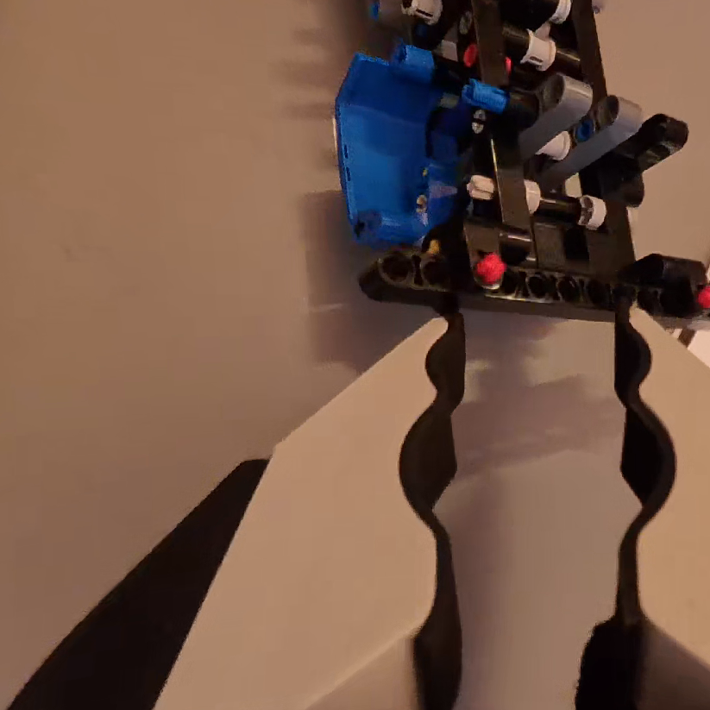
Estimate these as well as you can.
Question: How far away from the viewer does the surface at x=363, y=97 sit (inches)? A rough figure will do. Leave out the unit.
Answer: 7

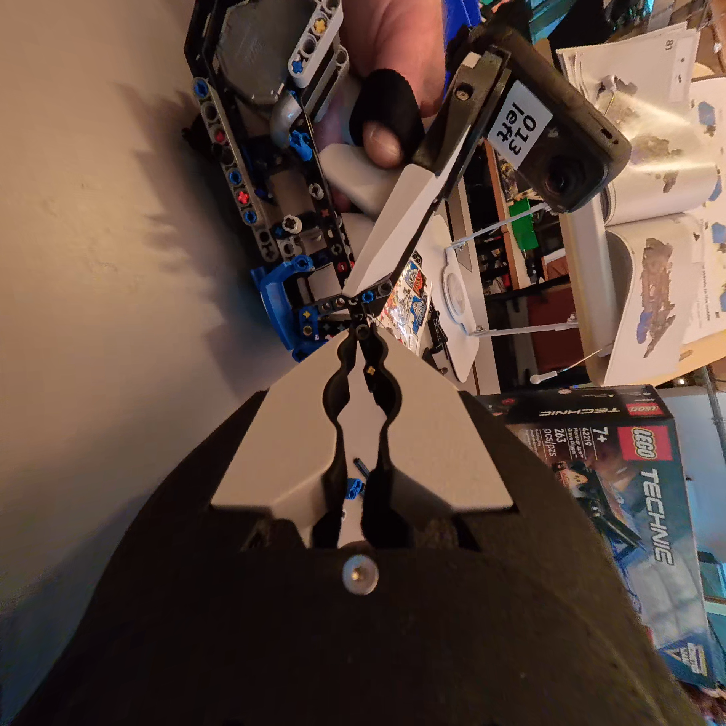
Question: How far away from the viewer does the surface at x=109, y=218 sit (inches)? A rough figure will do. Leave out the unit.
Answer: 5

